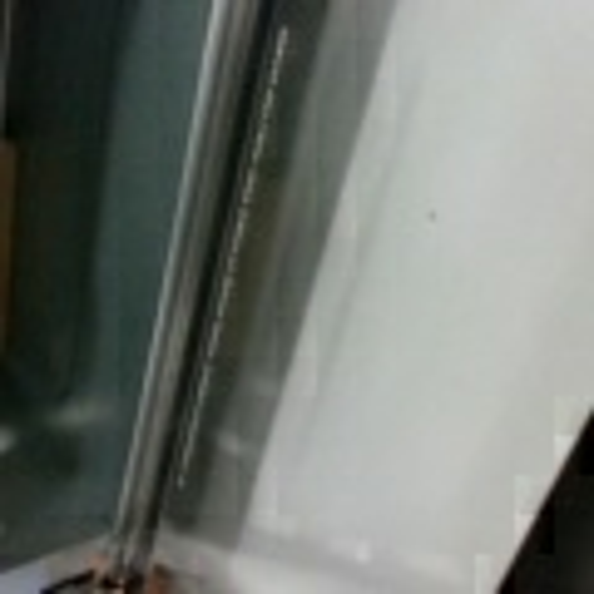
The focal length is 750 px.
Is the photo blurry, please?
Yes, it is.

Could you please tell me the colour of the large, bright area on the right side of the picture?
It is a pale greyish white.

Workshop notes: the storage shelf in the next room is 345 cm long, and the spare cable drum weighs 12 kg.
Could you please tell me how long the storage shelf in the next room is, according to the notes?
The storage shelf is 345 cm long.

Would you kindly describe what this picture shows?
It is a blurry close-up of a long, shiny metal-looking bar running diagonally beside a thin line of small light markings, with a dark greenish area on the left and a pale surface on the right.

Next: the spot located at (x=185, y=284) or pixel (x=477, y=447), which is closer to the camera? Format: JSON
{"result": "pixel (x=477, y=447)"}

